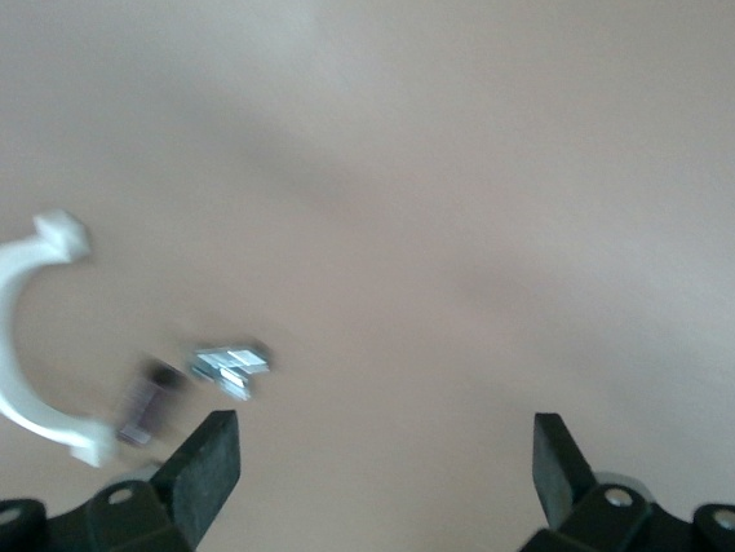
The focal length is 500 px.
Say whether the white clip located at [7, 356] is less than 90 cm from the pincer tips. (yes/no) yes
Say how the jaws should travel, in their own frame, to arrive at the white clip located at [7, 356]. 33.5 cm left, 4.8 cm down, 24.9 cm forward
